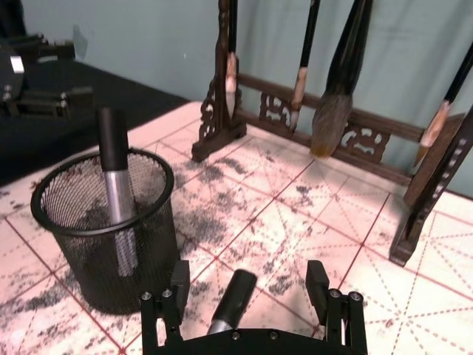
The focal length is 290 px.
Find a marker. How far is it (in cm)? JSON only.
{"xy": [230, 302], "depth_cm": 21.4}
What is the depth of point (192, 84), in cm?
52.5
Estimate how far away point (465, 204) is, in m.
0.326
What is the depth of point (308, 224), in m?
0.298
